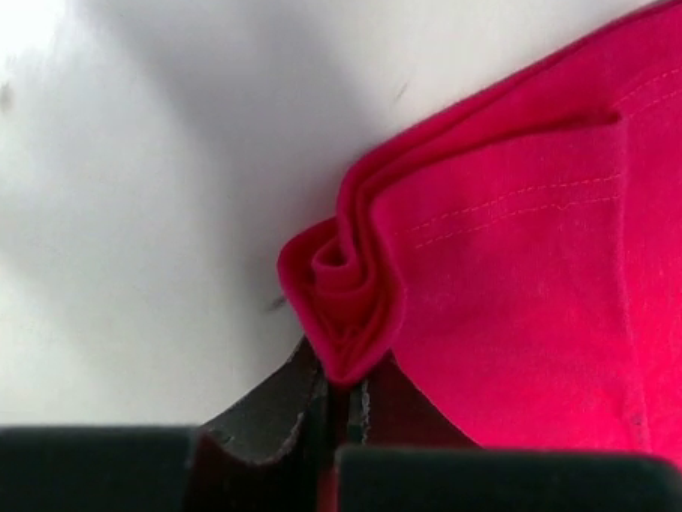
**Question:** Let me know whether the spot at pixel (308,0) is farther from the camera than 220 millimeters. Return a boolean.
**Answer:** False

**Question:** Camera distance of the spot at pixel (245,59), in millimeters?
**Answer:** Around 109 millimeters

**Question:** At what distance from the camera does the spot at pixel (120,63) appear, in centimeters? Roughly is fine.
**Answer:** Around 10 centimeters

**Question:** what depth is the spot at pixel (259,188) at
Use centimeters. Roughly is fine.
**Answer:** Around 12 centimeters

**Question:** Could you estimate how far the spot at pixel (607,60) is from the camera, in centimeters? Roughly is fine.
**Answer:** Around 12 centimeters

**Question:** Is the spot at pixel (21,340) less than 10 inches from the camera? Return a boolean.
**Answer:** True

